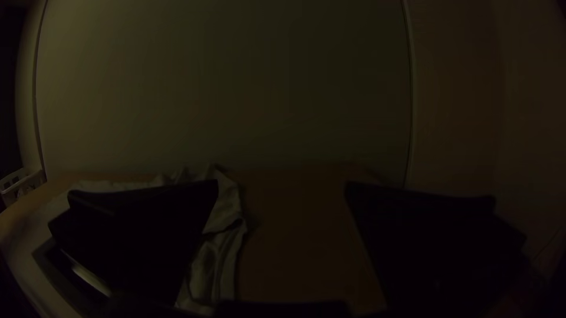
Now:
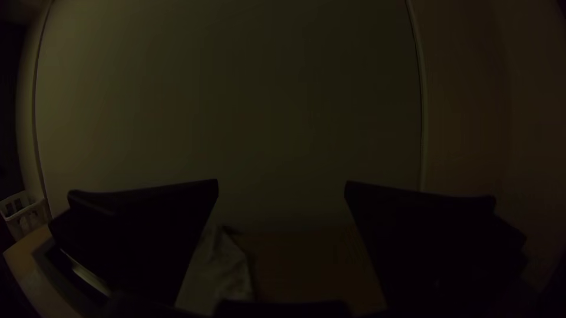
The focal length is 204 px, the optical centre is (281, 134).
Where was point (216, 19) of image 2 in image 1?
out of view
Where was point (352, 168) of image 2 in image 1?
[342, 107]
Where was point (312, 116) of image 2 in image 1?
[303, 55]
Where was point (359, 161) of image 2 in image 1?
[350, 101]
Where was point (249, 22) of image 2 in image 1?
out of view
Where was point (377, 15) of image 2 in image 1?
out of view
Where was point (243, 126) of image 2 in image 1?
[238, 64]
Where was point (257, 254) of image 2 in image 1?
[249, 184]
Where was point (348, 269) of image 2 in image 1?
[341, 194]
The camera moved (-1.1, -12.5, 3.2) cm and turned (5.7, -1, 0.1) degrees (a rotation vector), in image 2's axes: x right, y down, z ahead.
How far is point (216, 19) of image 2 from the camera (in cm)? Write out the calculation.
In image 1: out of view, so can't triangulate
Depth ~ 49.1 cm
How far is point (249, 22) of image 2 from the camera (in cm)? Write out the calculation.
In image 1: out of view, so can't triangulate
Depth ~ 50.0 cm
